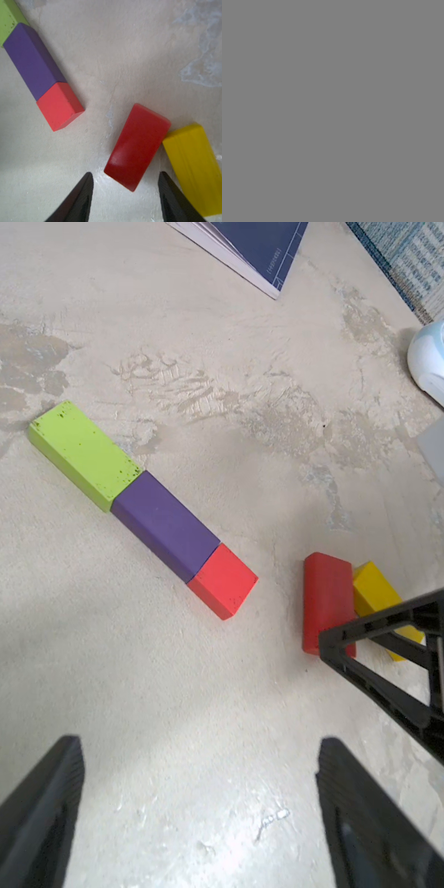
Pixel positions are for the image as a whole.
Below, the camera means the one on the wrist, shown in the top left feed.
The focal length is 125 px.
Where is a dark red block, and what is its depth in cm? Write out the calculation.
Pixel: (138, 146)
Endpoints: (118, 138), (153, 156)
Size in the image = sqrt((153 - 118)^2 + (156 - 138)^2) = 39 px
Real size: about 3.0 cm
Distance = focal length * real size / size in the image = 125 * 3.0 / 39 = 9.6 cm
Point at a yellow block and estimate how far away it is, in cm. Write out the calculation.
Pixel: (198, 168)
Endpoints: (178, 181), (218, 164)
Size in the image = sqrt((218 - 178)^2 + (181 - 164)^2) = 43 px
Real size: about 2.9 cm
Distance = focal length * real size / size in the image = 125 * 2.9 / 43 = 8.4 cm
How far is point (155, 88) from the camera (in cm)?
10.3
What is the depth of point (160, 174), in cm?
9.2
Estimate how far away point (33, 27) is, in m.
0.124
